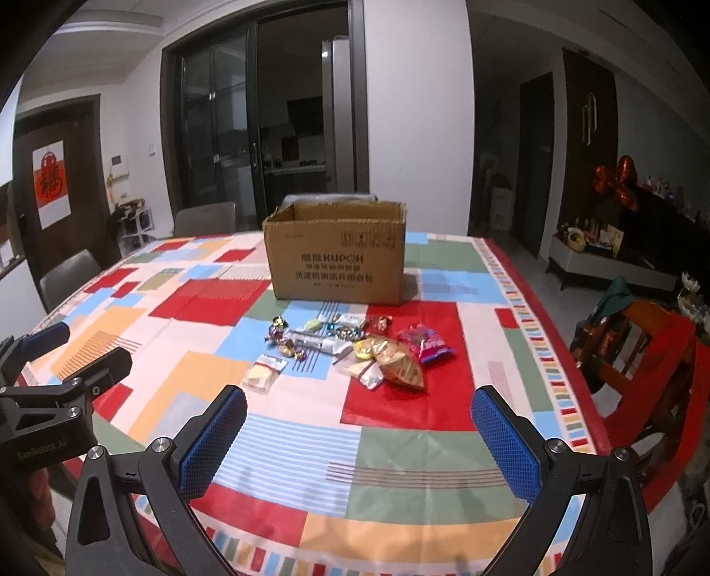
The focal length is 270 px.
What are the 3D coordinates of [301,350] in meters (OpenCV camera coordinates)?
(-0.081, 0.064, 0.376)

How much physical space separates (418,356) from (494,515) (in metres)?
0.21

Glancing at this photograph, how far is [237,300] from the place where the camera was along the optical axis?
19.84 inches

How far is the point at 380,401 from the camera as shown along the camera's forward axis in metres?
0.30

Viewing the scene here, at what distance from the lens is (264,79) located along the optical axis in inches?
105.10

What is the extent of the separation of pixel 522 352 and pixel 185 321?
58.1 cm

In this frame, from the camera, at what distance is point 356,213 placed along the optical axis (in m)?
0.53

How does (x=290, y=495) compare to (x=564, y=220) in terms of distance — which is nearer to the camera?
(x=290, y=495)

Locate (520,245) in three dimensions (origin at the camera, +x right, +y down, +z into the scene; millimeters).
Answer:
(1946, -722, 2836)

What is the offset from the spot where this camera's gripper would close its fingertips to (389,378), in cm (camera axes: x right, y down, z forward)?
(3.4, 5.0, 18.5)

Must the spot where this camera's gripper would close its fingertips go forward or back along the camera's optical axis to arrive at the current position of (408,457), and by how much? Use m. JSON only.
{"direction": "forward", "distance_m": 0.109}

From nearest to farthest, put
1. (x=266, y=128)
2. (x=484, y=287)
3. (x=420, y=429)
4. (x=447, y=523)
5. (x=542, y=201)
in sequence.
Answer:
(x=447, y=523) < (x=420, y=429) < (x=484, y=287) < (x=542, y=201) < (x=266, y=128)

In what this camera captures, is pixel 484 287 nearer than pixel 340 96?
Yes

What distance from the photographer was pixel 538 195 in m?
2.35

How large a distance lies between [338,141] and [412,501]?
1821 millimetres

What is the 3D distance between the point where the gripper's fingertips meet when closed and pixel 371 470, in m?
0.16

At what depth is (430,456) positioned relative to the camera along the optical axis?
23.6cm

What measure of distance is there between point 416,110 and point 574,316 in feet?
5.87

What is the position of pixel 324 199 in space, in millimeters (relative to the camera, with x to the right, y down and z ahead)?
(-124, -371, 908)

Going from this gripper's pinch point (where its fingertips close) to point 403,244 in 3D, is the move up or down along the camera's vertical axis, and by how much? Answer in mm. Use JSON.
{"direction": "up", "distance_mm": 128}

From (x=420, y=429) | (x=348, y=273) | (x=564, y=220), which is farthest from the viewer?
(x=564, y=220)

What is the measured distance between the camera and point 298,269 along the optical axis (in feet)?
1.49

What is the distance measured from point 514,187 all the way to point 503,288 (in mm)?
3351

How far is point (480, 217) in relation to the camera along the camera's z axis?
3.27 metres

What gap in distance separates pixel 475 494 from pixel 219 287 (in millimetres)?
594

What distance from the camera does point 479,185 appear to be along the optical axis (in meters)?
3.17

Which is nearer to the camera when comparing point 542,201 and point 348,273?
point 348,273
